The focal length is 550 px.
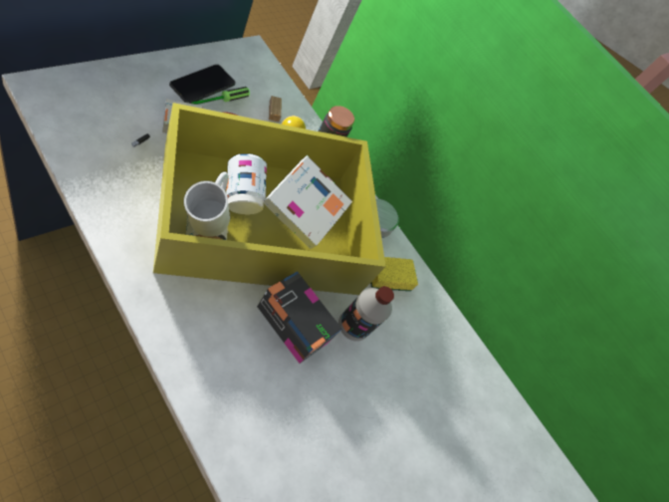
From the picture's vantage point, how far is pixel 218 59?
1289 mm

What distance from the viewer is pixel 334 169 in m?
1.206

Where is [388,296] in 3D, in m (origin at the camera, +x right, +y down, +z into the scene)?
(0.092, 0.078, 0.947)

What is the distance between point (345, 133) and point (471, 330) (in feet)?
1.588

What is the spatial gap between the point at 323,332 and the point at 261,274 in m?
0.158

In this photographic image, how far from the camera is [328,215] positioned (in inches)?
41.34

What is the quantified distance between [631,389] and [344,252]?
75.6 cm

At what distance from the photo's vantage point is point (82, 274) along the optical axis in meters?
1.668

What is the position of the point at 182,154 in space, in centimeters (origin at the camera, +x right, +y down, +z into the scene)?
(-31.1, -19.7, 110.4)

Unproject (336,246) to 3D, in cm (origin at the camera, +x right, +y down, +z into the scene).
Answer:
(0.5, -0.9, 113.4)

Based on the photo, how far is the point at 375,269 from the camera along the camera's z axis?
3.308 ft

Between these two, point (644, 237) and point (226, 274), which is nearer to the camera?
point (226, 274)

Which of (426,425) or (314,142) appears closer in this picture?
(426,425)

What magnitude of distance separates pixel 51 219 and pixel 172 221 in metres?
0.852

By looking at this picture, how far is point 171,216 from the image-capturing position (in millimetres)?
1022

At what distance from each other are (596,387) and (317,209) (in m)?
0.859

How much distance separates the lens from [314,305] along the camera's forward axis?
3.138 ft

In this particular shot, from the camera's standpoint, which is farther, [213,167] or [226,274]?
[213,167]

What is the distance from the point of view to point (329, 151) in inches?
45.39

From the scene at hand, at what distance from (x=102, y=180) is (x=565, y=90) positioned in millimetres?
966

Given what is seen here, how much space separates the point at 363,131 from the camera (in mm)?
1708
